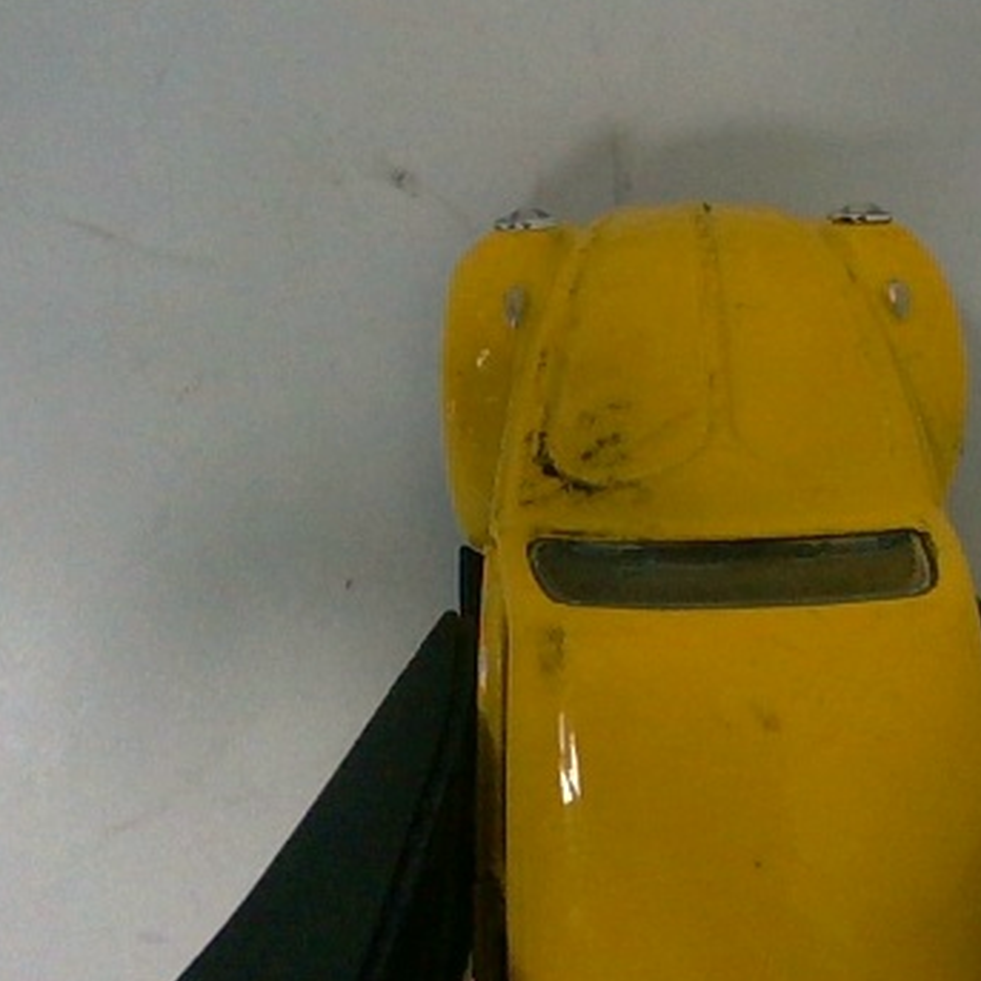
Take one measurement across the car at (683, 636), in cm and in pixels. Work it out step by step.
True size ≈ 3.6 cm
Edges: (478, 643), (978, 628)
Apparent size = sqrt((978 - 478)^2 + (643 - 628)^2) = 500 px
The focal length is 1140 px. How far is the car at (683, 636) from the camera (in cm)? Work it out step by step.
Depth = focal length * true size / apparent size = 1140 * 3.6 / 500 = 8.2 cm
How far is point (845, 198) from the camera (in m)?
0.125
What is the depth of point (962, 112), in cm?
12.8
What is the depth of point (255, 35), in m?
0.125
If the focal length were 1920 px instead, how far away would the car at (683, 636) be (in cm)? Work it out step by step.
Depth = focal length * true size / apparent size = 1920 * 3.6 / 500 = 13.8 cm
